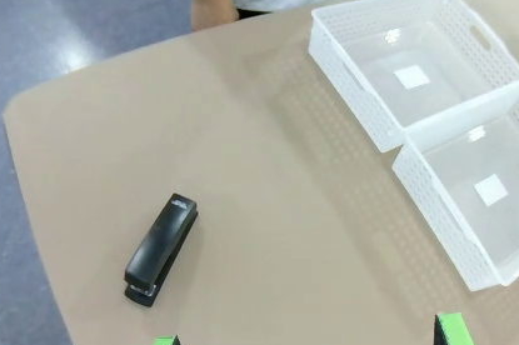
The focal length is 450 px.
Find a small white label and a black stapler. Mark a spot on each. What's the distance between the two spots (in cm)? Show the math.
Small white label: at (490, 188), depth ~ 59.3 cm
Black stapler: at (149, 266), depth ~ 42.0 cm
Difference across the image ~ 44.1 cm
Depth difference = 59.3 - 42.0 = 17.3 cm
Straight-line distance = sqrt(difference across the image**2 + depth difference**2) = sqrt(44.1**2 + 17.3**2) = 47.4 cm
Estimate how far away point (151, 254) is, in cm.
42.8
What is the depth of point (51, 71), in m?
1.65
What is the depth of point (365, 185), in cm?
56.2
